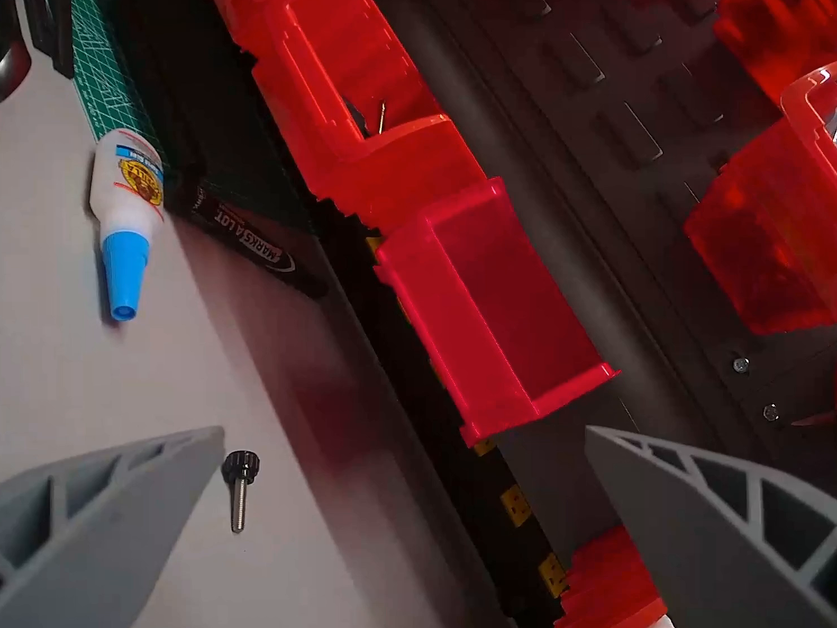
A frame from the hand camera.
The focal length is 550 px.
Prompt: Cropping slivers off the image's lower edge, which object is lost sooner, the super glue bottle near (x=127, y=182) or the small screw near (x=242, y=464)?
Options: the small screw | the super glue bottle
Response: the small screw

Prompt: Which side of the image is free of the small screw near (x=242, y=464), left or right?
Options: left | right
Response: right

